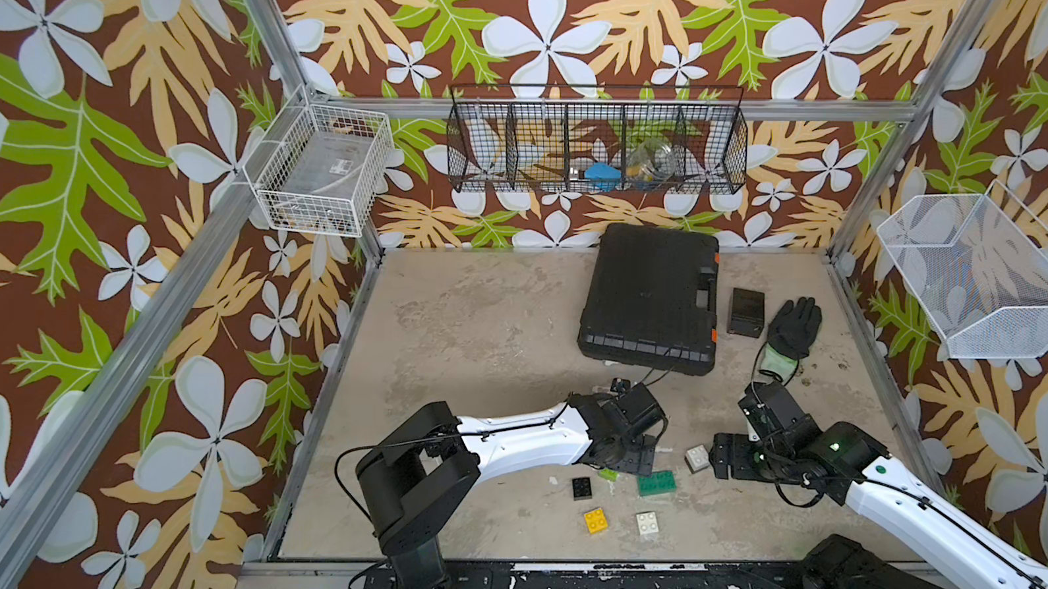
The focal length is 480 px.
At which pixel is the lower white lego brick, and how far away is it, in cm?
(647, 526), 80.4 cm
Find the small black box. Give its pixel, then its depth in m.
(746, 318), 1.049 m
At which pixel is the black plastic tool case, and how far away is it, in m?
(652, 286), 1.085 m
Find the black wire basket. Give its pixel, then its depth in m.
(569, 140), 0.988 m
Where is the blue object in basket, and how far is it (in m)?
(603, 176), 0.955 m
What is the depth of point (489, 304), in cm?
112.7
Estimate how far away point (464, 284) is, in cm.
116.7
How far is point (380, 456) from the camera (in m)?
0.485
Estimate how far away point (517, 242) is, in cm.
125.9
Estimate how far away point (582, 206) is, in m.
1.164
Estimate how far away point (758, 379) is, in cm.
100.5
